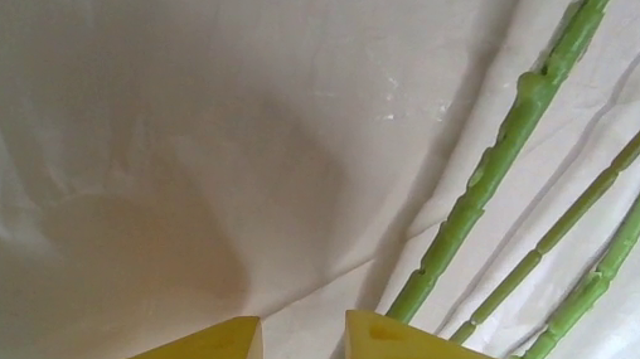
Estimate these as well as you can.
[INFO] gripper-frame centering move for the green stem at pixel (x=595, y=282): right 94 millimetres / down 31 millimetres
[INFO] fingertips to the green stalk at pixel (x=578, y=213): 86 millimetres
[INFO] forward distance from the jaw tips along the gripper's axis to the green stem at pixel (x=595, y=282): 52 millimetres
